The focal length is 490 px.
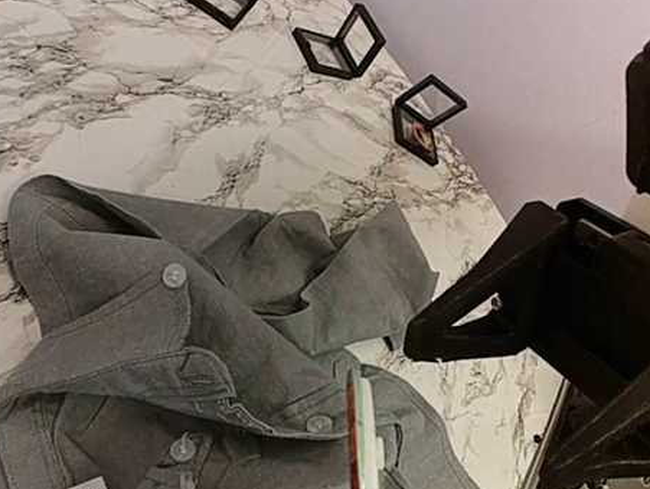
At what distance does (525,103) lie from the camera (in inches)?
26.06

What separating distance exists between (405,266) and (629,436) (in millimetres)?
271

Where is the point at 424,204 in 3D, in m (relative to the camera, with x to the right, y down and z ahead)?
(0.116, -0.048, 0.562)

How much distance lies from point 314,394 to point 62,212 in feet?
0.56

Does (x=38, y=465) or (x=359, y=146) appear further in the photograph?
(x=359, y=146)

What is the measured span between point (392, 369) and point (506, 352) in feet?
0.70

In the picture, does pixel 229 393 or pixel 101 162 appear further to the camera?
pixel 101 162

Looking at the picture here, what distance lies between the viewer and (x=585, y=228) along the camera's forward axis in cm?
17.6

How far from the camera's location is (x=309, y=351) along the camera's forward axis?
1.085 ft

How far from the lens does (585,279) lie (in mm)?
177

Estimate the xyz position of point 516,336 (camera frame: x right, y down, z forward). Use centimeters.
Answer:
(8.1, 3.8, 19.1)

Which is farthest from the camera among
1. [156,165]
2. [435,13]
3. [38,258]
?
[435,13]

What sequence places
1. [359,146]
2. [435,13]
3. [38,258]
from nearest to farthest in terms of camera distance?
[38,258] → [359,146] → [435,13]

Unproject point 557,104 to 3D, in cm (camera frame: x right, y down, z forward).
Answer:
(33.4, -20.9, 63.5)

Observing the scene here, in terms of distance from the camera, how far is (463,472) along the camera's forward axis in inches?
15.04

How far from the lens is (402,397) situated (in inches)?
14.41

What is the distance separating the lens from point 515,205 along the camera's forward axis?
0.72 m

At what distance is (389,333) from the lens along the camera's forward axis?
0.39m

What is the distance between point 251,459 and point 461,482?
266 millimetres

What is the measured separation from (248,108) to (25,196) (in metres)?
0.24

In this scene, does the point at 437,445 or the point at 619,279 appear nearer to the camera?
the point at 619,279

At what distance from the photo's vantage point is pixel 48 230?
0.760ft

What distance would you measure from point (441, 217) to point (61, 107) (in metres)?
0.43
